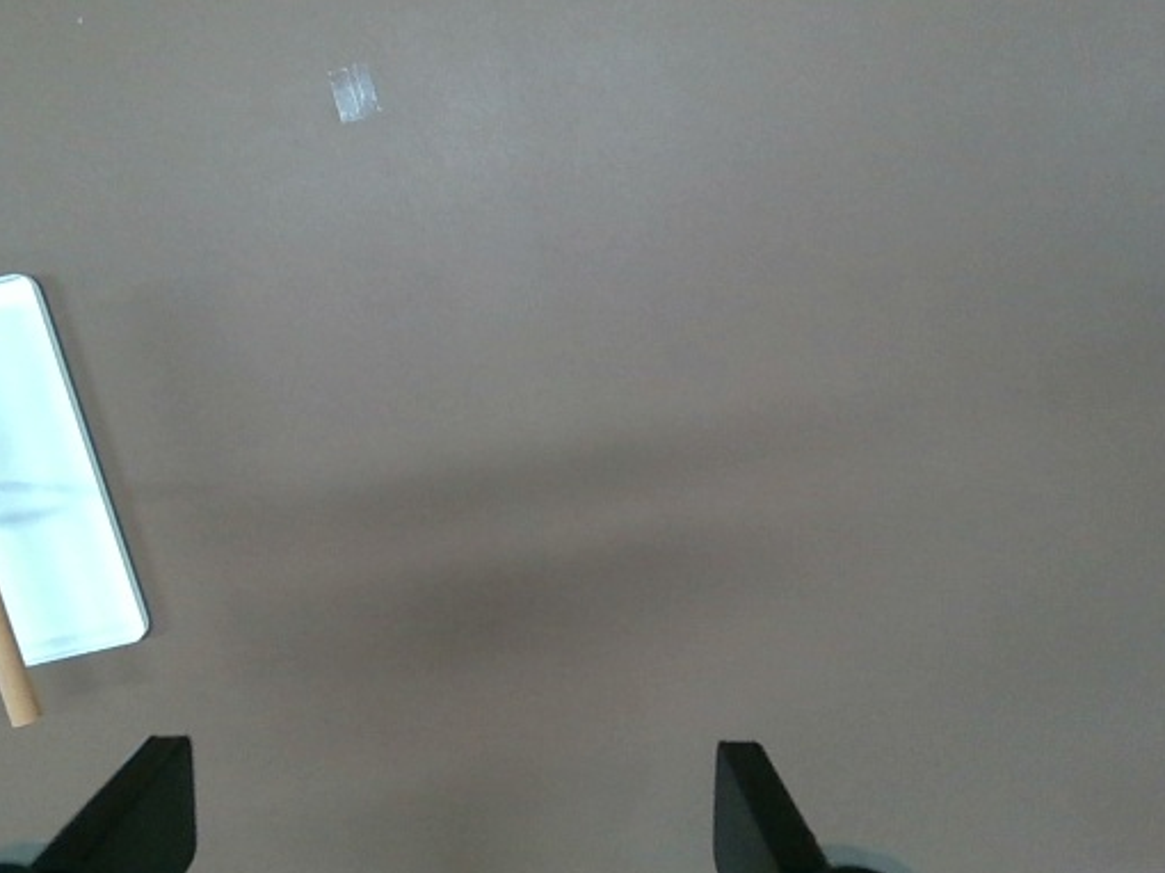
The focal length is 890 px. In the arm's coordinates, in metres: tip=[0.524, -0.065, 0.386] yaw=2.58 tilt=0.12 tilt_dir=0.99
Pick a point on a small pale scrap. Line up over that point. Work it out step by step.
Small pale scrap: pixel (357, 103)
Going straight down, the gripper lands at: (499, 395)
Gap right in the image ≈ -0.080 m
Gap up in the image ≈ 0.174 m
Image right, in the arm's axes = (cos(yaw), sin(yaw)) = (cos(2.58), sin(2.58)) = (-0.846, 0.533)
Image up, in the arm's axes = (-sin(yaw), cos(yaw)) = (-0.533, -0.846)
Move = gap right * image right + gap up * image up = -0.080 * (-0.846, 0.533) + 0.174 * (-0.533, -0.846) = (-0.025, -0.190) m
Goal = tip + move = (0.524, -0.065) + (-0.025, -0.190) = (0.499, -0.255) m
Distance to move = sqrt((-0.025)^2 + (-0.190)^2) = 0.192 m
Lined up before the move (within 0.02 m)? 0.192 >= 0.02, so no
